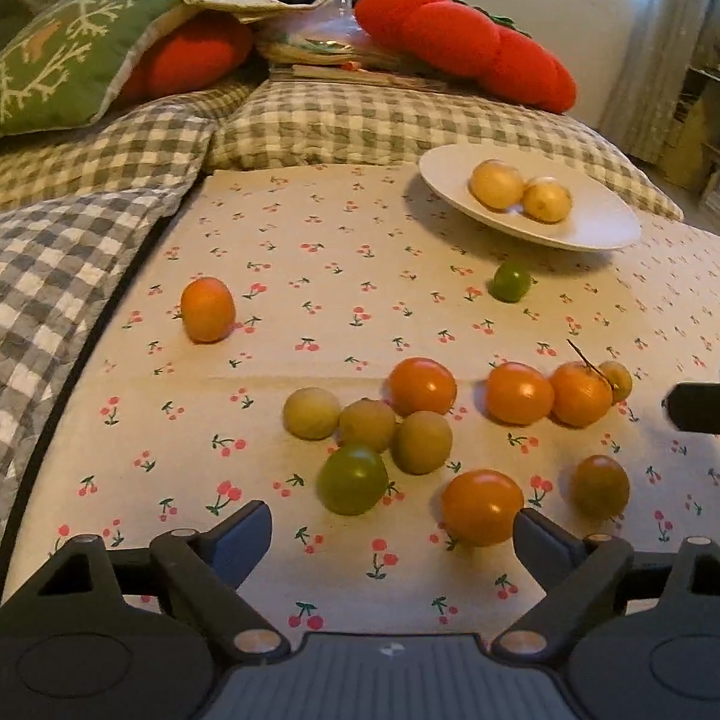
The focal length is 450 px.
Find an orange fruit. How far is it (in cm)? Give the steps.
Position in the image: (483, 506)
Opposite edges: (464, 542), (495, 470)
Apparent size = sqrt((495 - 464)^2 + (542 - 470)^2) = 78 px
Actual size ≈ 3.4 cm
Distance from the camera = focal length * actual size / apparent size = 450 * 3.4 / 78 = 19.6 cm
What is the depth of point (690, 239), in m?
0.480
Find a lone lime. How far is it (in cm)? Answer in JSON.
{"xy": [509, 280], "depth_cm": 30.3}
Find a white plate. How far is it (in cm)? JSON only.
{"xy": [599, 233], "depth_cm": 36.3}
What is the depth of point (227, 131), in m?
0.397
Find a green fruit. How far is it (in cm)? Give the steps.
Position in the image: (352, 478)
Opposite edges: (333, 512), (372, 450)
Apparent size = sqrt((372 - 333)^2 + (512 - 450)^2) = 73 px
Actual size ≈ 3.2 cm
Distance from the camera = focal length * actual size / apparent size = 450 * 3.2 / 73 = 19.7 cm
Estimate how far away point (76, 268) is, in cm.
23.4
